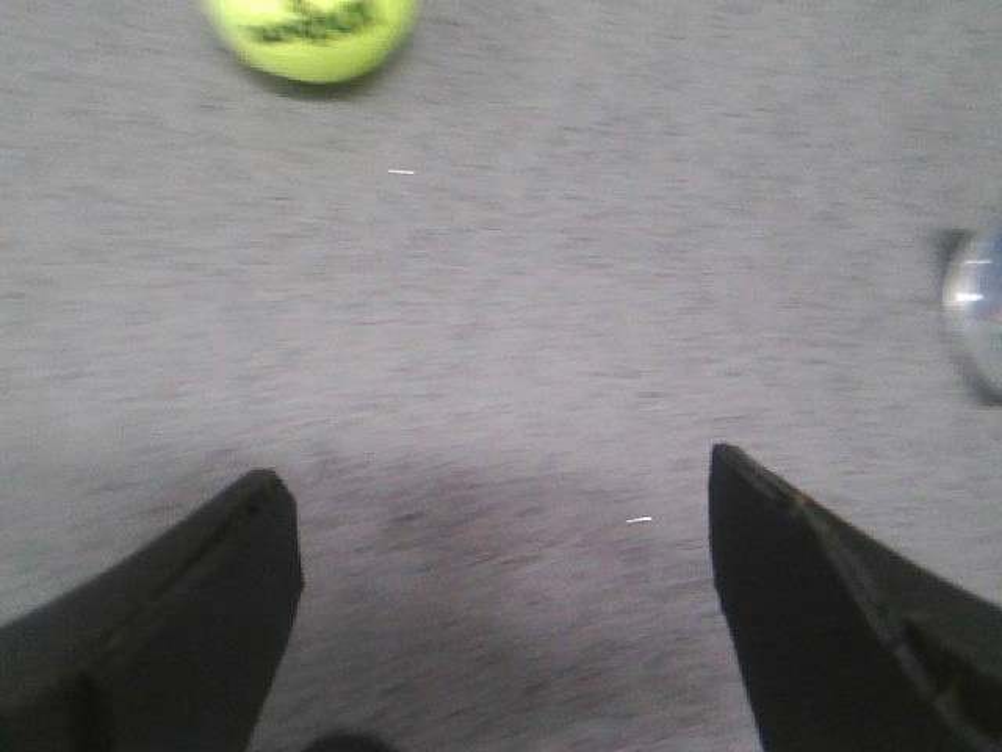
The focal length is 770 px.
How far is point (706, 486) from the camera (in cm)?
25.2
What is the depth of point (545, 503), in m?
0.24
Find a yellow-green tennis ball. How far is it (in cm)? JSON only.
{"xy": [301, 39], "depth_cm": 25.0}
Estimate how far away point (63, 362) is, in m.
0.23
